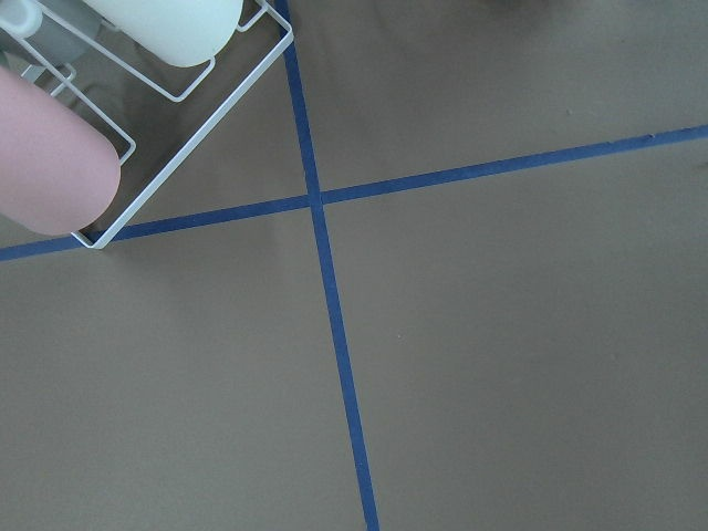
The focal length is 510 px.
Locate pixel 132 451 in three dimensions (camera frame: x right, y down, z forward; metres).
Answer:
(-0.171, 0.141, 0.395)

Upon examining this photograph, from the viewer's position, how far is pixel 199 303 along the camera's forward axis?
39.8 centimetres

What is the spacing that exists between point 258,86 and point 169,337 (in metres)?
0.207

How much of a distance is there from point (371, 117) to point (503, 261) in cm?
15.2

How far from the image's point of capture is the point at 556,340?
398 mm

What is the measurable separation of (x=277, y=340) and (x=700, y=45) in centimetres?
40.5

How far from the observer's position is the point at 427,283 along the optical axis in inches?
15.69

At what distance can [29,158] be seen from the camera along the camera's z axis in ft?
0.939

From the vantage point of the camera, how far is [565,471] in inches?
15.57

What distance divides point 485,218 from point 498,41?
13.9 centimetres

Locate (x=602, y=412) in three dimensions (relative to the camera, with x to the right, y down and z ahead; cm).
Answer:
(19.1, 11.1, 39.7)

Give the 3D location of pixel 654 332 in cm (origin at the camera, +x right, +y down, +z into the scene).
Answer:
(23.2, 4.9, 39.8)

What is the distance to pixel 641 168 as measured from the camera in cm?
40.0

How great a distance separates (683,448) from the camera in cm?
39.6

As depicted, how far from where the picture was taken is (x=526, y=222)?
1.311 ft

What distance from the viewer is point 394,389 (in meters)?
0.397

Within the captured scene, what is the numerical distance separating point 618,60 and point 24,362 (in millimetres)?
519

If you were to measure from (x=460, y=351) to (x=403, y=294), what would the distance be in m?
0.062
